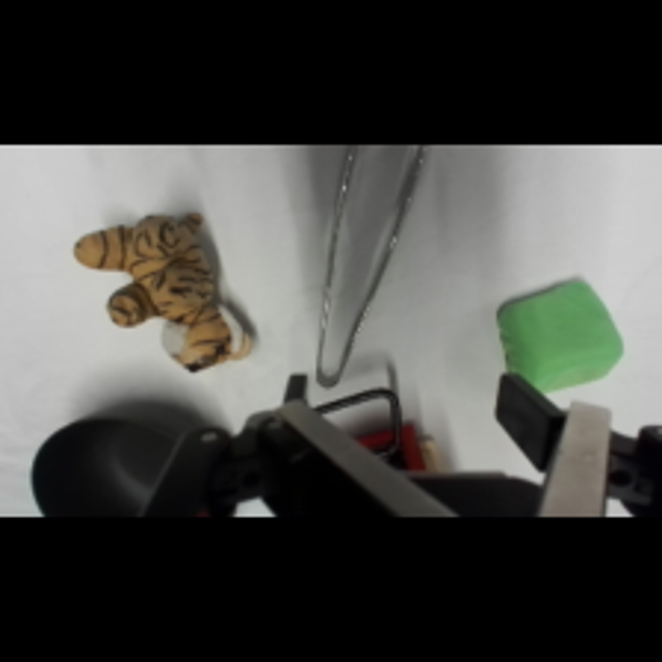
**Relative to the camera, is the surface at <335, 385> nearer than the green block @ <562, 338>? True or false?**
False

